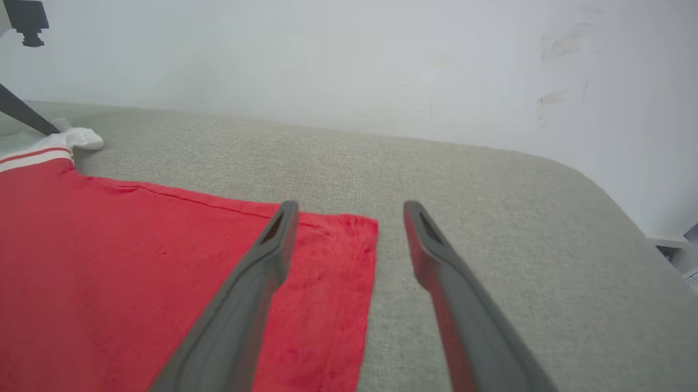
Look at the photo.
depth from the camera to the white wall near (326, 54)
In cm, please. 48.4 centimeters.
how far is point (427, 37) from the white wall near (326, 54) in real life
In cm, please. 17.8 centimeters.
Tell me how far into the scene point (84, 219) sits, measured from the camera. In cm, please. 19.7 centimeters.
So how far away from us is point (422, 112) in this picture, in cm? 52.7 centimeters.
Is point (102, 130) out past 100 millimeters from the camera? Yes.
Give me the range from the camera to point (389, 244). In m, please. 0.201 meters.
